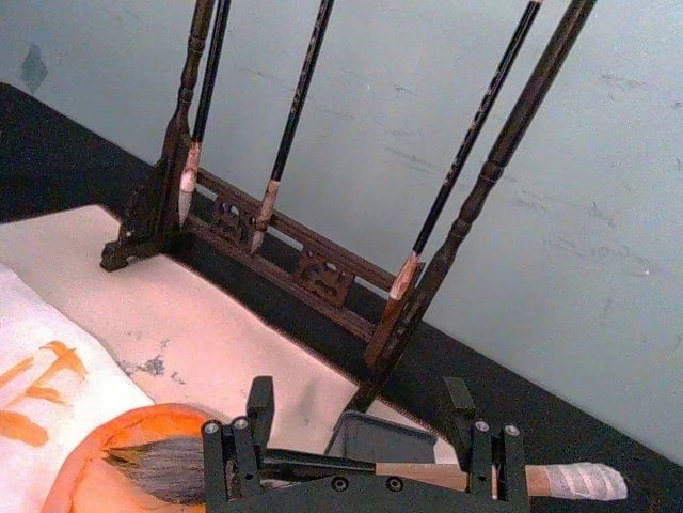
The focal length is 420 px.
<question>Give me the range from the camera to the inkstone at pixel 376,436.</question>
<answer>Approximately 25.1 centimeters.</answer>
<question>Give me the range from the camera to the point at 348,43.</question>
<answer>Approximately 44.2 centimeters.</answer>
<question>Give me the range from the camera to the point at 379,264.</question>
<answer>Approximately 49.8 centimeters.</answer>
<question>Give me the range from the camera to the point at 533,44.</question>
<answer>Approximately 36.7 centimeters.</answer>
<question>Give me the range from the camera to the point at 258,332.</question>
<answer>Approximately 37.1 centimeters.</answer>
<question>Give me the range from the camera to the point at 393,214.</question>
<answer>Approximately 47.3 centimeters.</answer>
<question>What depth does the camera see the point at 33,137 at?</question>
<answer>Estimated at 56.7 centimeters.</answer>
